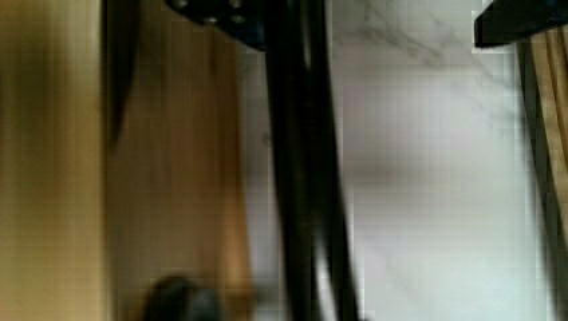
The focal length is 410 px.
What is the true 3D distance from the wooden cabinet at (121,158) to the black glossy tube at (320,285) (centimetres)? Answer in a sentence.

The segment joining the wooden cabinet at (121,158) and the black glossy tube at (320,285) has a length of 6.2cm.

